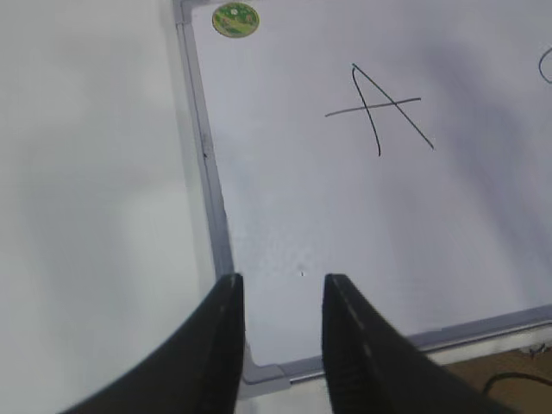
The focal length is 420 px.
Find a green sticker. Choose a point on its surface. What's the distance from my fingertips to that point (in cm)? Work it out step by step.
Where the fingertips would meet: pixel (284, 304), depth: about 12.0 cm
Green sticker: pixel (235, 19), depth: about 52.8 cm
Forward = object depth - fingertip depth = 52.8 - 12.0 = 40.8 cm
Right of the fingertips: about -5.2 cm
Down from the fingertips: about -24.7 cm
Distance = sqrt(forward^2 + right^2 + down^2) = sqrt(40.8^2 + (-5.2)^2 + (-24.7)^2) = 48.0 cm
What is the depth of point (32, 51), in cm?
48.8
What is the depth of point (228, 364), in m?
0.091
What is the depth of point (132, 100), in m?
0.474
